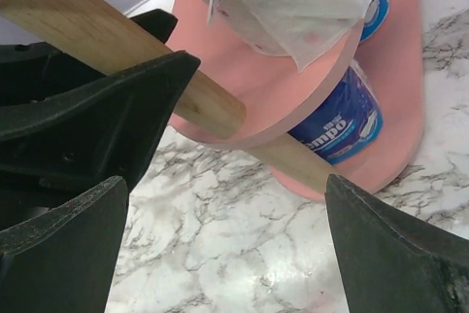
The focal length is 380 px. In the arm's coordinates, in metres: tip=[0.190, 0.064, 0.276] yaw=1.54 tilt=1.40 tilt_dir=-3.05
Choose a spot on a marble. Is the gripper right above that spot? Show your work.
Marble: pixel (228, 278)
Spot straight below the gripper: (405, 267)
Offset right in the picture ≈ -0.200 m
Offset up in the picture ≈ 0.008 m (measured in the arm's xy plane; from this camera angle, the point appears below the landing spot)
Picture right, in the arm's axes = (cos(yaw), sin(yaw)) = (cos(1.54), sin(1.54)) = (0.031, 1.000)
Picture up, in the arm's axes = (-sin(yaw), cos(yaw)) = (-1.000, 0.031)
Move = offset right · picture right + offset up · picture up = -0.200 · (0.031, 1.000) + 0.008 · (-1.000, 0.031) = (-0.014, -0.200) m
New position = tip + move = (0.190, 0.064) + (-0.014, -0.200) = (0.176, -0.136) m
Length of the move = √((-0.014)² + (-0.200)²) = 0.200 m
Lined up (within 0.02 m)? 0.200 ≥ 0.02, so no
